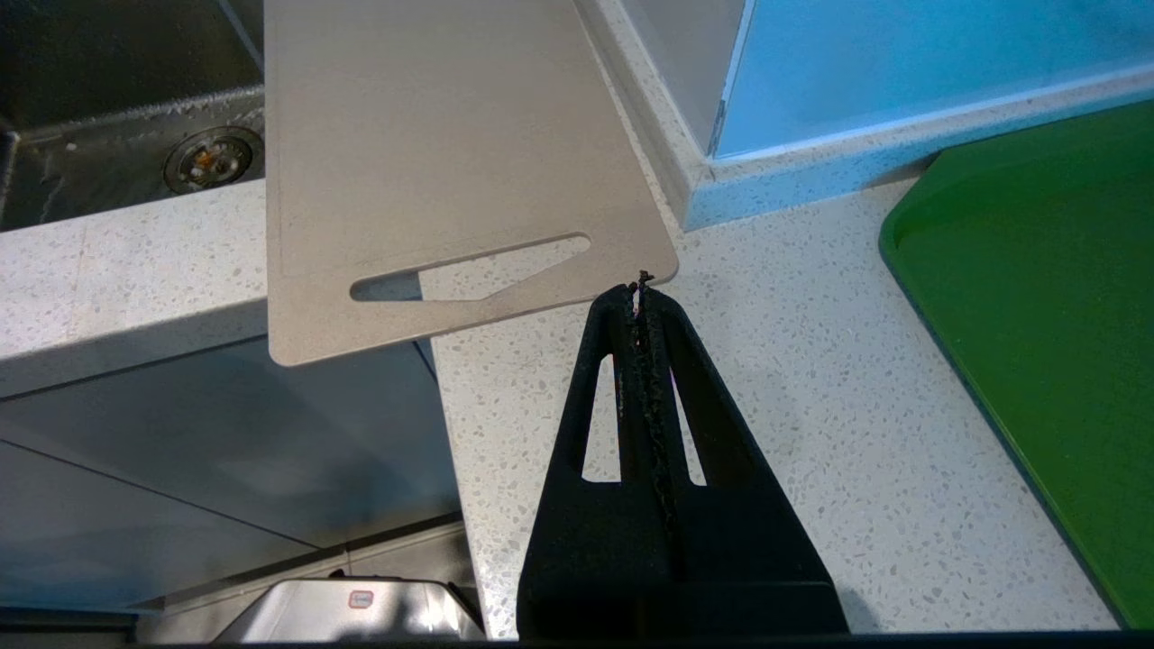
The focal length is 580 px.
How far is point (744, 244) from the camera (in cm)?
37.3
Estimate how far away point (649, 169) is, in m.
0.40
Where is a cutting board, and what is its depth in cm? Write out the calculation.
Location: (451, 151)
Endpoints: (266, 183), (641, 175)
Apparent span = √((641 - 266)² + (183 - 175)²) = 375 px
Real span ≈ 25.3 cm
Depth = focal length · real span / apparent span = 580 · 25.3 / 375 = 39.1 cm
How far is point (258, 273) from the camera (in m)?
0.36
